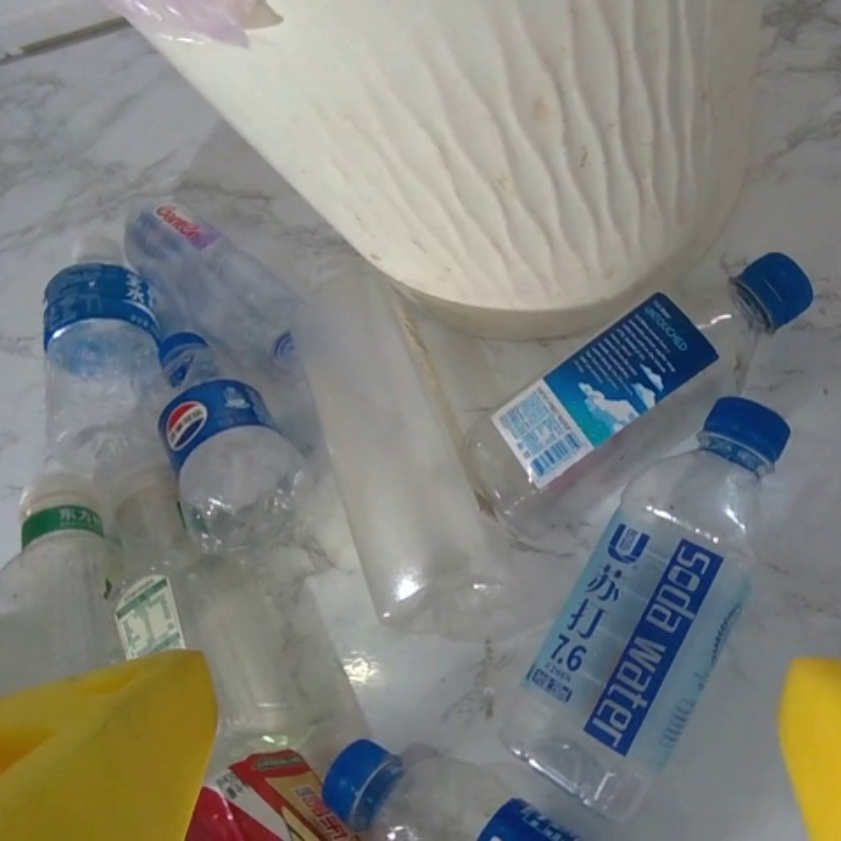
From which side of the photo should a sideways-moving cover start so that the plain unlabelled bottle at pixel <48, 626> stays visible longer than the blue-capped bottle at pixel <617, 678>, right or left?
A. right B. left
A.
If a robot told to pick up whichever of the plain unlabelled bottle at pixel <48, 626> or the blue-capped bottle at pixel <617, 678> is on the right grabbed the wrong one, which did it grab?
A. the blue-capped bottle B. the plain unlabelled bottle
B.
